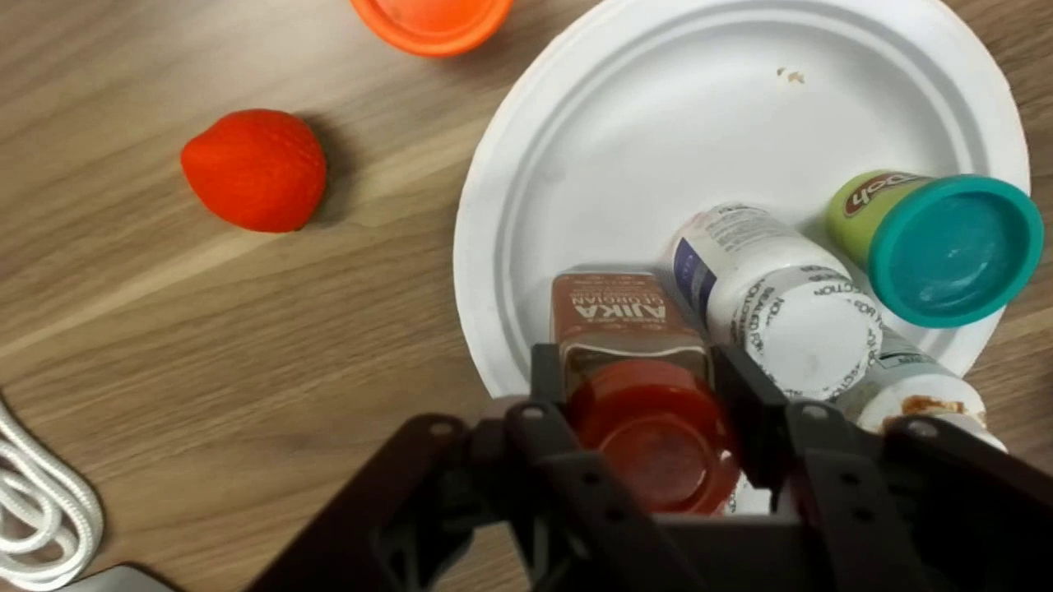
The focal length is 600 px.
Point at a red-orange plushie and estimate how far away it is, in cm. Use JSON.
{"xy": [256, 170], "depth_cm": 20.0}
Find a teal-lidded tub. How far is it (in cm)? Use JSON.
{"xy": [954, 246], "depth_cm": 19.7}
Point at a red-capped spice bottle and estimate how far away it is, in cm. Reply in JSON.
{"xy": [617, 307], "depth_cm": 19.0}
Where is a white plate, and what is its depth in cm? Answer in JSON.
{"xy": [657, 147], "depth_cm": 23.5}
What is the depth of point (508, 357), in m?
0.25
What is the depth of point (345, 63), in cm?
22.7
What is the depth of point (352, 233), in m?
0.25
